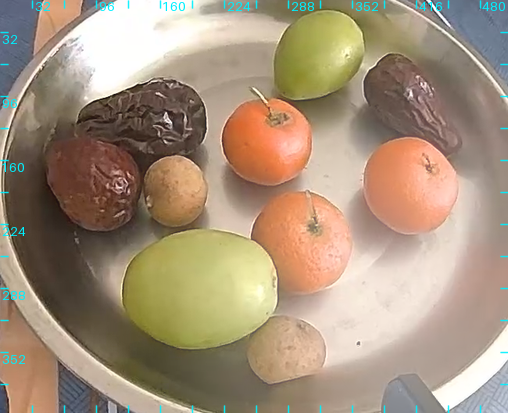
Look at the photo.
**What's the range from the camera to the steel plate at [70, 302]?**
14.8 centimetres

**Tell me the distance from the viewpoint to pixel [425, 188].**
16.9 centimetres

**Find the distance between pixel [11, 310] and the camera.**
16.3 centimetres

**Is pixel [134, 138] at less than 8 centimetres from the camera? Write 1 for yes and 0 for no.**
0

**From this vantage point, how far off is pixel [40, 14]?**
24.2 centimetres

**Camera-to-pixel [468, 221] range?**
19.2 centimetres

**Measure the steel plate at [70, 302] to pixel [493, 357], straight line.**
14.1 centimetres

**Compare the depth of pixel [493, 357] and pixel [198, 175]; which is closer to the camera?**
pixel [493, 357]

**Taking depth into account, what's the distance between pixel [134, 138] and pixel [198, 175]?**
2.9 centimetres

